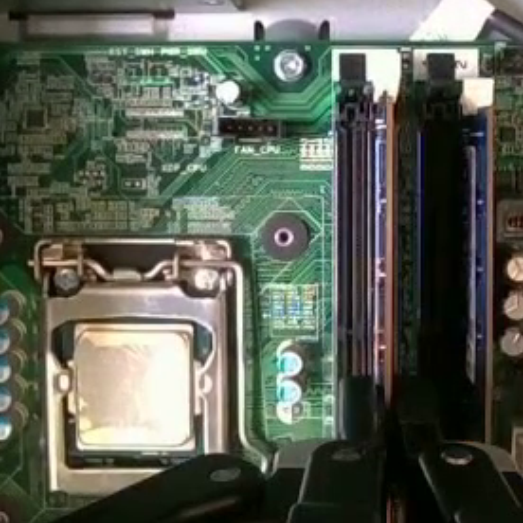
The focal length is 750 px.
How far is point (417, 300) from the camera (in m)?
0.174
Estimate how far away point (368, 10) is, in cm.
19.9
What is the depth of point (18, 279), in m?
0.193
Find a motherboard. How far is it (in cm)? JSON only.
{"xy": [29, 275], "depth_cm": 19.3}
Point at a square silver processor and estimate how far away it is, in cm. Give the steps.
Location: (133, 370)
Endpoints: (133, 324), (133, 450)
Span in the image = 450 − 324 = 126 px
Actual span ≈ 3.2 cm
Distance from the camera = focal length × actual span ÷ span in the image = 750 × 3.2 ÷ 126 = 19.0 cm
